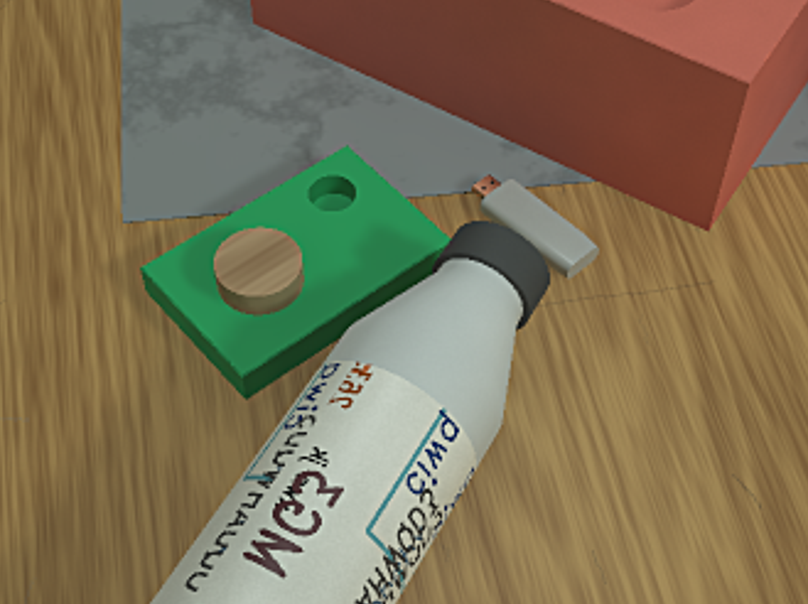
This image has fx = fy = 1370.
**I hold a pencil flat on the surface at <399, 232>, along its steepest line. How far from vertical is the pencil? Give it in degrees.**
90 deg

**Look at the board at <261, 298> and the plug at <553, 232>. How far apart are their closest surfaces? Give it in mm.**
19 millimeters

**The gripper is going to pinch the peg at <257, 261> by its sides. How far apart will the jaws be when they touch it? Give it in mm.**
25 millimeters

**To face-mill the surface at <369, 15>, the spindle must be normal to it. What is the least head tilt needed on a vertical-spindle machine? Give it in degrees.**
90 deg

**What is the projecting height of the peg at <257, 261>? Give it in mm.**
9 millimeters

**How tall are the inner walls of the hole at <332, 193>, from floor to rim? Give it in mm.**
8 millimeters

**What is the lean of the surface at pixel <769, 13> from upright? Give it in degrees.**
90 deg

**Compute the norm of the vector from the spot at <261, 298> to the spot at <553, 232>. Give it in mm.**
91 millimeters

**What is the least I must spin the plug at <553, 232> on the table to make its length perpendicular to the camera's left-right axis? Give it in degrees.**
43 deg

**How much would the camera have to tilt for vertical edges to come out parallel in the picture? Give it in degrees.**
53 deg

